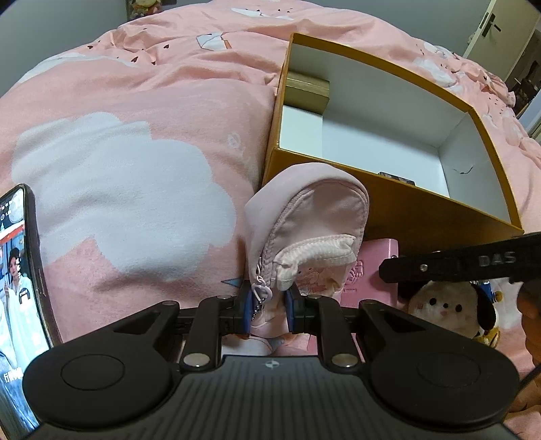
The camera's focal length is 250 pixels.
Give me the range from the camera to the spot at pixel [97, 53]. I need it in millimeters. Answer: Depth: 285 millimeters.
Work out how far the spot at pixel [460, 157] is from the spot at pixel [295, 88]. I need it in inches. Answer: Approximately 11.0 inches.
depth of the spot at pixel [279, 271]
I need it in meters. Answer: Roughly 0.125 meters from the viewpoint.
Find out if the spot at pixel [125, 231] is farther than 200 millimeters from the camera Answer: No.
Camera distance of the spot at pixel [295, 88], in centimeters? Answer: Estimated at 27.4 centimeters.
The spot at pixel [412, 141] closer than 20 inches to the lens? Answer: Yes.
